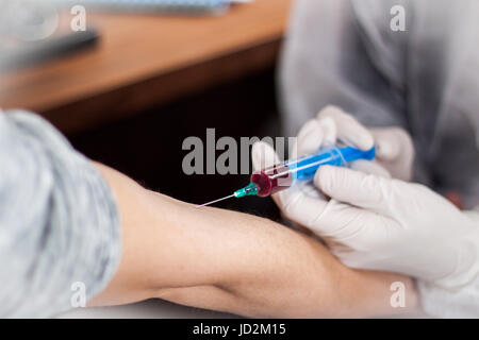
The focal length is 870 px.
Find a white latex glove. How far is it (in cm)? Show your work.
Location: (360, 138)
Edges: (304, 124), (413, 157)
Size in pixels = √((413 - 304)² + (157 - 124)²) = 114 px
Actual size ≈ 9.2 cm
Distance = focal length × actual size / size in pixels = 870 × 9.2 / 114 = 70.2 cm
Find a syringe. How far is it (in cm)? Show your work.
Location: (297, 170)
Edges: (197, 206), (374, 147)
Size in pixels = √((374 - 197)² + (206 - 147)²) = 187 px
Actual size ≈ 13.2 cm
Distance = focal length × actual size / size in pixels = 870 × 13.2 / 187 = 61.4 cm
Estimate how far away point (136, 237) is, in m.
0.505
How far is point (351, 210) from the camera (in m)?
0.626
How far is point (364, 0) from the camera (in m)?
0.800
